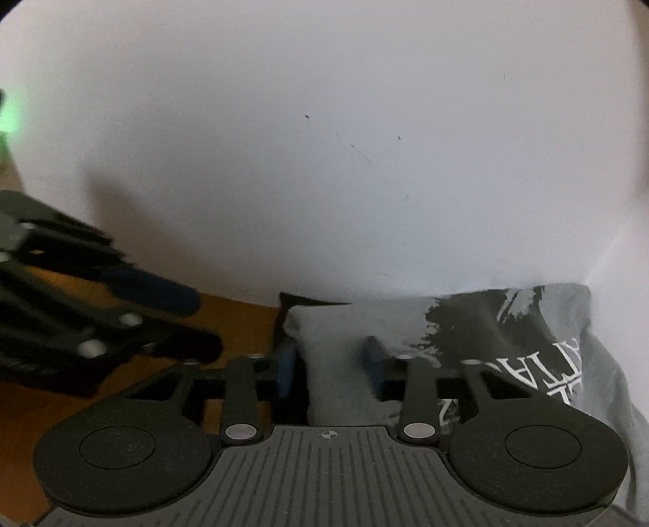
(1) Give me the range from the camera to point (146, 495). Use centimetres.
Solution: 3.6 cm
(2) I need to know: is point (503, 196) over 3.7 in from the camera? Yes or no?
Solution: yes
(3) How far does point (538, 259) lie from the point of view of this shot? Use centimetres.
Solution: 19.3 cm
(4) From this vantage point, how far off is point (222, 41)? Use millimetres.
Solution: 100 mm
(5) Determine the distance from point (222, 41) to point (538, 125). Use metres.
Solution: 0.168 m
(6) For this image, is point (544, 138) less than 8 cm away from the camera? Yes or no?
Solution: no
